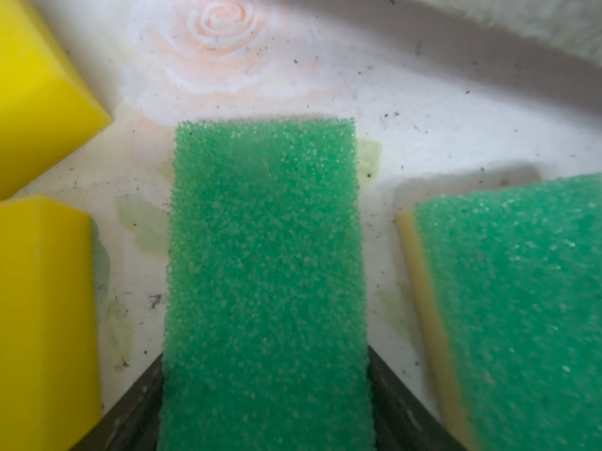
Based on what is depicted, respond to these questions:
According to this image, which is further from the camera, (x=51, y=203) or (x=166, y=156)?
(x=166, y=156)

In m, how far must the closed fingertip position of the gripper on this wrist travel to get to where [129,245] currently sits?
0.072

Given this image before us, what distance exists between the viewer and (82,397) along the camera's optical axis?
3.19 inches

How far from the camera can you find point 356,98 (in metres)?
0.123

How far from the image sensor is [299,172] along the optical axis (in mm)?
90

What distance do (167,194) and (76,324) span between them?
0.182 feet

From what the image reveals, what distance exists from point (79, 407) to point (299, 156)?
11.1 centimetres

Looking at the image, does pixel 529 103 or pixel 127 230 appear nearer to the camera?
pixel 127 230

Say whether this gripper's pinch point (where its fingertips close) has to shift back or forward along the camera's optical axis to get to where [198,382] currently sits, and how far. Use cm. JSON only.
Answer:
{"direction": "back", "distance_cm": 2.2}

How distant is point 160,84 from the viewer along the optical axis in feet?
0.371

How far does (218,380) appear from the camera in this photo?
0.074 metres

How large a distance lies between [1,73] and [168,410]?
0.122 meters

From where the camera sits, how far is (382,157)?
11.9cm

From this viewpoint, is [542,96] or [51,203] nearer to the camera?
[51,203]

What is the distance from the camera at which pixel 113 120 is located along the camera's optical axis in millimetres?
108

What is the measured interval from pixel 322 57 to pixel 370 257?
0.304 feet

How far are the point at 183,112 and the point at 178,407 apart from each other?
0.110 m

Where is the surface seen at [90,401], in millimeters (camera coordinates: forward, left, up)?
(84, 75, -59)

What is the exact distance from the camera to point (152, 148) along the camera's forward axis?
10.8 centimetres

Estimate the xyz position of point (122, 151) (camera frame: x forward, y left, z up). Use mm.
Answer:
(106, 82, 32)

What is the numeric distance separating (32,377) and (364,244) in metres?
0.119

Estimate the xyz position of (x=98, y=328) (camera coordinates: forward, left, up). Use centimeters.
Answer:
(9.3, 8.1, -3.8)

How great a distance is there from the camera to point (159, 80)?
113 millimetres

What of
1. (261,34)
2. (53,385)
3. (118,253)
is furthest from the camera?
(261,34)

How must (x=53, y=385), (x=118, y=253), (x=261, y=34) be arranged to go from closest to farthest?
(x=53, y=385), (x=118, y=253), (x=261, y=34)

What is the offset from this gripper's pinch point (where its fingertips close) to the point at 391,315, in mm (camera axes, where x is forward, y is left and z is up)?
(12, -48, 15)

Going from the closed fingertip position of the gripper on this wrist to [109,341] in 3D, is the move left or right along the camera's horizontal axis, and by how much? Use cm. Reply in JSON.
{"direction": "left", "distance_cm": 6.3}
